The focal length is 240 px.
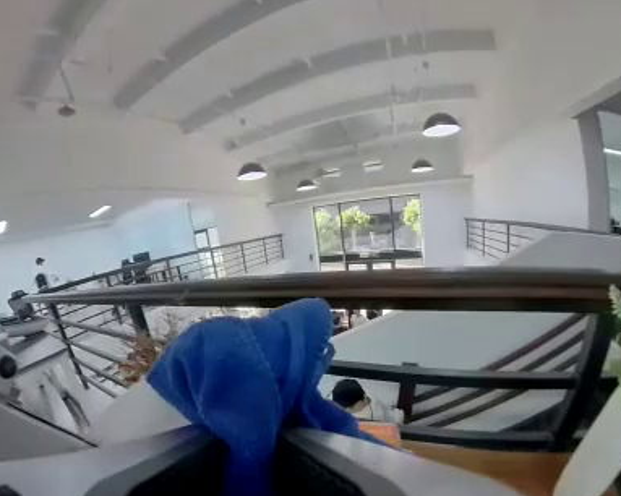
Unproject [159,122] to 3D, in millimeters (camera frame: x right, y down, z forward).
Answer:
(-2768, -2627, 4155)

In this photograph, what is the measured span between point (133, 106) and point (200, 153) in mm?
1892

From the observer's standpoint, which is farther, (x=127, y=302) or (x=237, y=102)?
(x=237, y=102)

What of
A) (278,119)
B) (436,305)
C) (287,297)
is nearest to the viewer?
(436,305)

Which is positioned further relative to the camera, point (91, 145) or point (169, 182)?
point (169, 182)

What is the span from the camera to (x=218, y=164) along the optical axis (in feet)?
18.55

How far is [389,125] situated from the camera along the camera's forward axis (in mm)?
5447

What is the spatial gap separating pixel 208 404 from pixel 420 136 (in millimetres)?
6959

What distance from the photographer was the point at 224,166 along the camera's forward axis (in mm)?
5834

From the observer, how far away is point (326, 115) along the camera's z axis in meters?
4.91

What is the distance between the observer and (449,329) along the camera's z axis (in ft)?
5.85

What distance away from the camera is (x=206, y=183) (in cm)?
545.6

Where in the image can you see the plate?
[130,412]

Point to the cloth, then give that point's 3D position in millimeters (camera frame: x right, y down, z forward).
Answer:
(252, 412), at (-19, 59, 73)

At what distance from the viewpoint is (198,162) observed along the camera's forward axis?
5.17 meters

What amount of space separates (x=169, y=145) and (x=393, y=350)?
5266 mm

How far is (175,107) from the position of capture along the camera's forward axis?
12.664 feet

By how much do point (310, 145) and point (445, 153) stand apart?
10.487ft

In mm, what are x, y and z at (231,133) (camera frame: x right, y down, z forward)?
(-1638, -2592, 5198)
